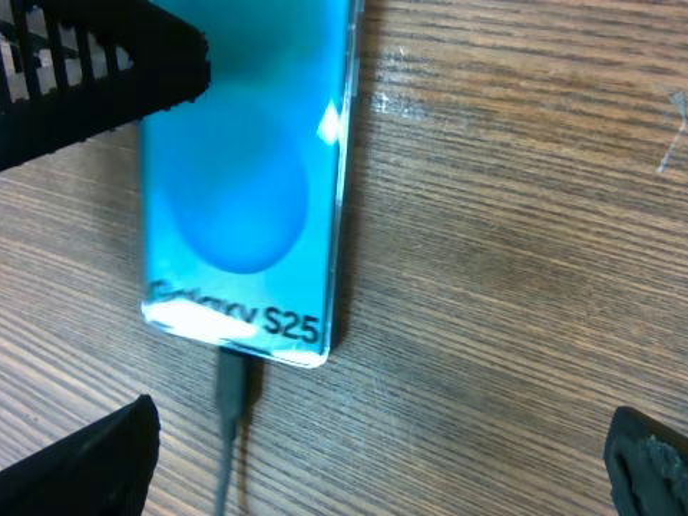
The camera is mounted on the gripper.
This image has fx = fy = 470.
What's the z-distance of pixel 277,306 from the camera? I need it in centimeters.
Somewhere near 14.1 centimeters.

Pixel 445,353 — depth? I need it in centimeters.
The depth is 13.0 centimeters.

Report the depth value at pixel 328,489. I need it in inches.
Pixel 328,489 sits about 6.2 inches away.

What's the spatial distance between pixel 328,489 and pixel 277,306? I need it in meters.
roughly 0.068 meters

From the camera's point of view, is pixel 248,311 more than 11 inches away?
no

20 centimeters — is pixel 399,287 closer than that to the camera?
yes

